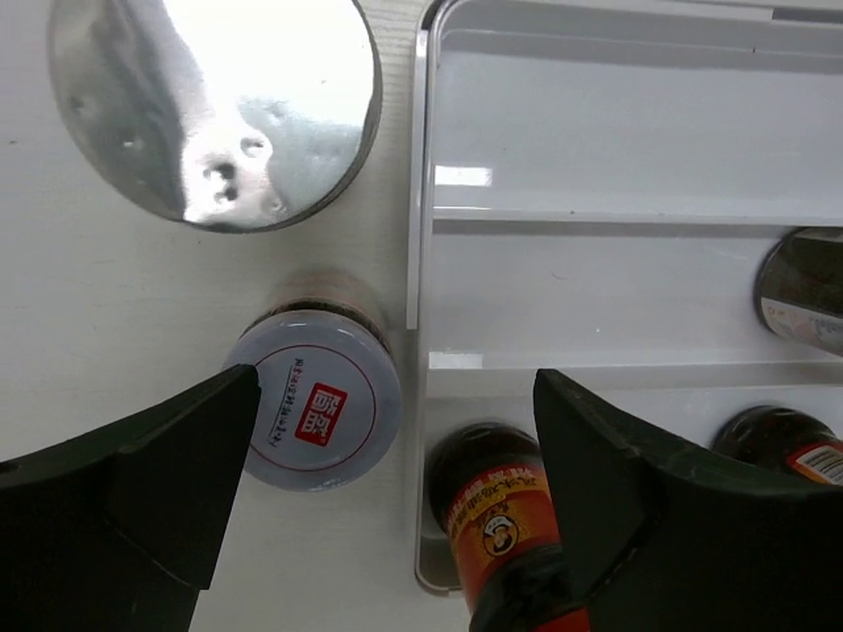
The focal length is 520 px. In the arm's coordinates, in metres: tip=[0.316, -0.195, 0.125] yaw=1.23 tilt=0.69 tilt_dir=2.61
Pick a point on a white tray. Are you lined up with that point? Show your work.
White tray: pixel (615, 158)
Where the gripper would land if it went straight down: (386, 360)
Gap right in the image ≈ 0.118 m
Gap up in the image ≈ 0.073 m
Image right, in the arm's axes = (cos(yaw), sin(yaw)) = (cos(1.23), sin(1.23)) = (0.334, 0.942)
Image up, in the arm's axes = (-sin(yaw), cos(yaw)) = (-0.942, 0.334)
Move = gap right * image right + gap up * image up = 0.118 * (0.334, 0.942) + 0.073 * (-0.942, 0.334) = (-0.029, 0.136) m
Target = tip + move = (0.316, -0.195) + (-0.029, 0.136) = (0.287, -0.059) m
Distance to move = sqrt((-0.029)^2 + 0.136^2) = 0.139 m
Lined up (within 0.02 m)? 0.139 >= 0.02, so no
